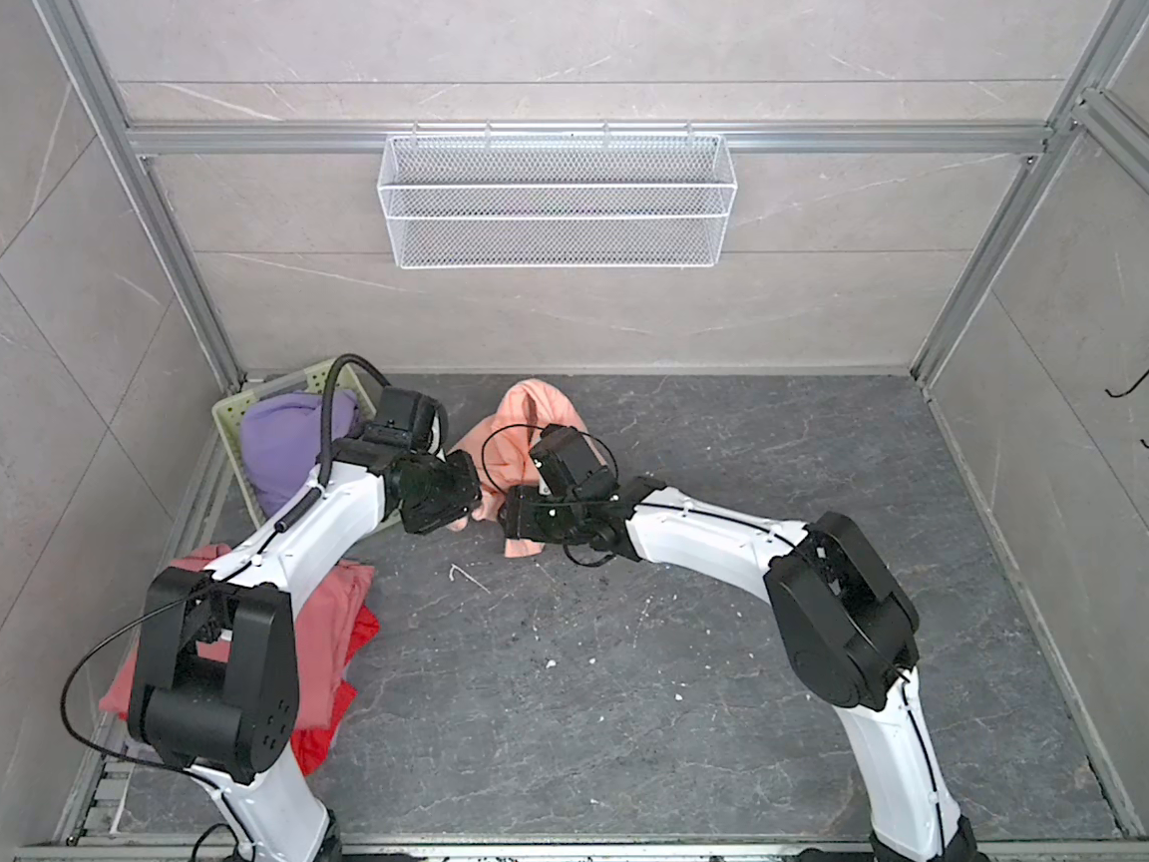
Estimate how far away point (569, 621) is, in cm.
95.0
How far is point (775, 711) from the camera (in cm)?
87.5
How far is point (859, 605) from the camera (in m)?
0.58
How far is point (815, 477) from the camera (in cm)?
110.0
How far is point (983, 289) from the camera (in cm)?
110.3
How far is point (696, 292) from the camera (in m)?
1.15
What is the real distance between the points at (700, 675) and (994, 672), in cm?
36.8
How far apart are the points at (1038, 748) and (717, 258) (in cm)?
70.1
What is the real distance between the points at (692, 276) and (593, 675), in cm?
60.2
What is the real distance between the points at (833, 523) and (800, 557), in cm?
3.8
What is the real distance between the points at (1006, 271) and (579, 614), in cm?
80.8
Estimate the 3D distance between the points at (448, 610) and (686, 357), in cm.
60.0
